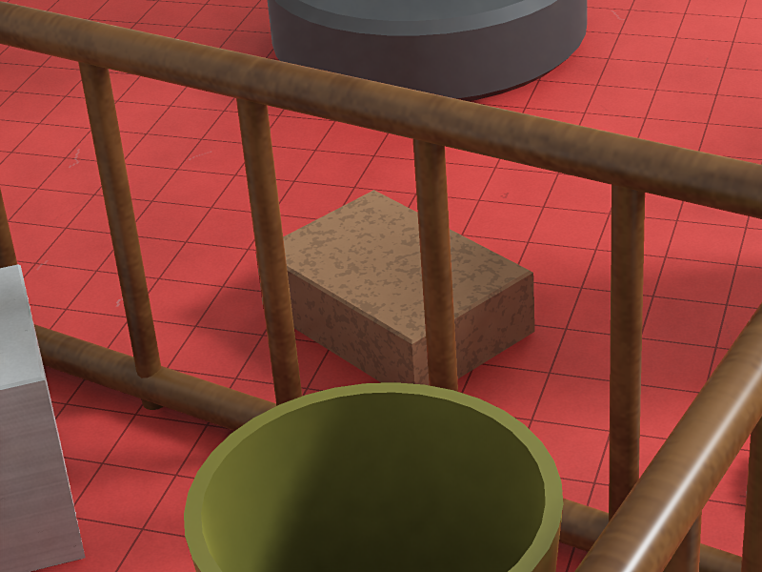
Report the depth value at the spot at (x=167, y=55). [centimeters] No need to be exact. Write numbers in words.
=> forty-one centimetres
Which object, the box located at (x=382, y=292) or the spot at (x=713, y=66), has more distance to the camera?
=> the spot at (x=713, y=66)
please estimate depth for the spot at (x=702, y=53)
[centimeters] No need to be exact. Write numbers in words.
=> sixty-five centimetres
How far does the camera sit from the spot at (x=484, y=75)? [centimeters] No need to be exact. Write numbers in words.
=> sixty-two centimetres
